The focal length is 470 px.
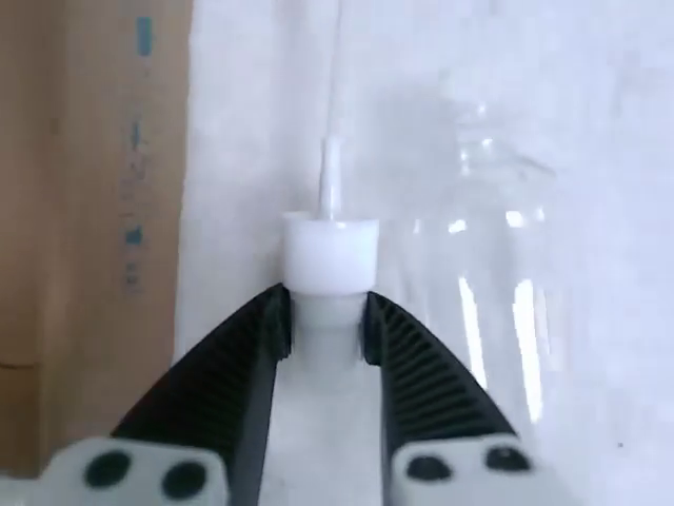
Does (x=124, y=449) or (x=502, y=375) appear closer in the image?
(x=124, y=449)

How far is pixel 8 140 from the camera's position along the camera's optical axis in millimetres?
162

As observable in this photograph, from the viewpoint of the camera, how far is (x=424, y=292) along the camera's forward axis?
6.13 inches

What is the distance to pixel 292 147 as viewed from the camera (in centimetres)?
15.9

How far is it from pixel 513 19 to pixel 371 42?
4.6 centimetres

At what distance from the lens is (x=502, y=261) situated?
153 millimetres

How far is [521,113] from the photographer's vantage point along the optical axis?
15.3cm

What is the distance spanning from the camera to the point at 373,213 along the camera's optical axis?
15.6cm

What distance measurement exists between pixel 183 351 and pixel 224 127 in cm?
7.7

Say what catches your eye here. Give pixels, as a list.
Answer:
- clear bottle (496, 285)

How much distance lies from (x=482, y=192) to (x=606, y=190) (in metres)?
0.038

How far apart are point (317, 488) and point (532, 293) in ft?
0.315

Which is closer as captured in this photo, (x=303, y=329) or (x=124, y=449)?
(x=124, y=449)

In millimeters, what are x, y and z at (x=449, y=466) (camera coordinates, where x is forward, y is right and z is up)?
(76, 16, -34)

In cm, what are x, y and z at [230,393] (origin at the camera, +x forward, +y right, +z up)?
(9.5, -2.4, -2.8)

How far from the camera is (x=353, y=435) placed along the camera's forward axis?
0.158m

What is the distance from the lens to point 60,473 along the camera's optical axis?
0.235 feet
